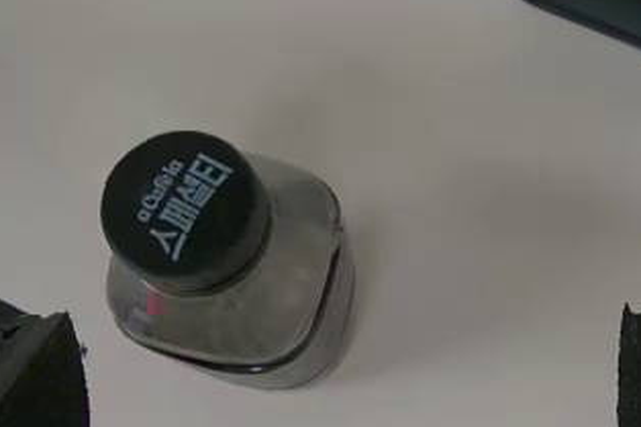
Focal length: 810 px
[request] Looking at this photo, what's the depth of the bottle? Give it in mm.
[reply] 197 mm
[request] How much is the width of the black cap? Give it in mm.
[reply] 41 mm
